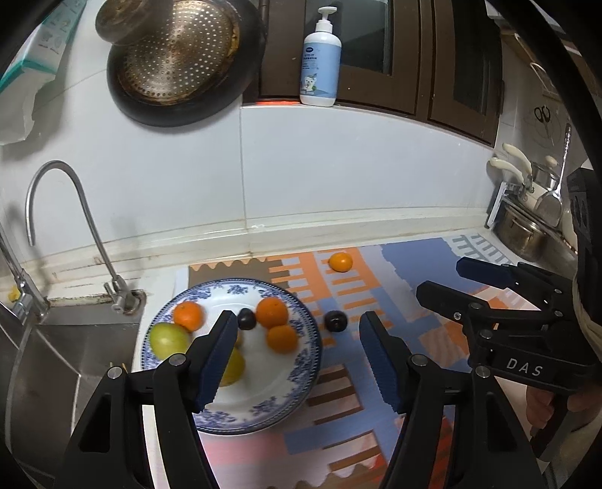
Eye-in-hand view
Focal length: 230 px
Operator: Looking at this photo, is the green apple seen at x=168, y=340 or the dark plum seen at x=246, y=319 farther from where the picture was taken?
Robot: The dark plum, by depth.
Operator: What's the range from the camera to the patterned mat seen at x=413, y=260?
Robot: The camera is 40.2 cm from the patterned mat seen at x=413, y=260.
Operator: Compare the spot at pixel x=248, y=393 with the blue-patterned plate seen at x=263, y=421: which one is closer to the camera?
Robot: The nearer one is the blue-patterned plate seen at x=263, y=421.
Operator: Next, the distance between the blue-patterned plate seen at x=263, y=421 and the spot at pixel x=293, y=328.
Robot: Best guess: 12.1 cm.
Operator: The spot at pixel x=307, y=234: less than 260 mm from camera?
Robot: no
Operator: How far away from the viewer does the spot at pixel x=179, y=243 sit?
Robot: About 35.2 cm.
